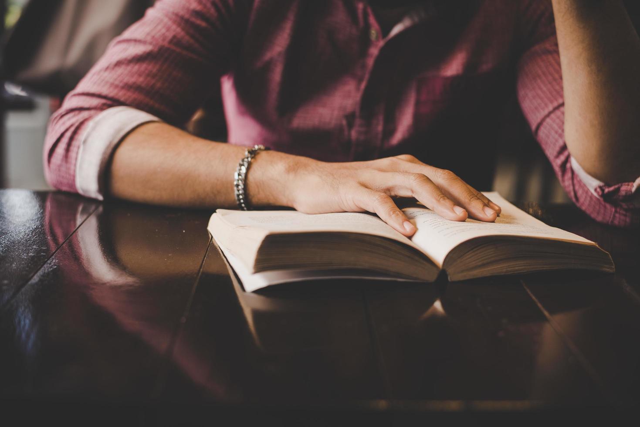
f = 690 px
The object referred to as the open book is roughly 24.2 cm long.
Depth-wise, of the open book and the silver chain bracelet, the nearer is the open book.
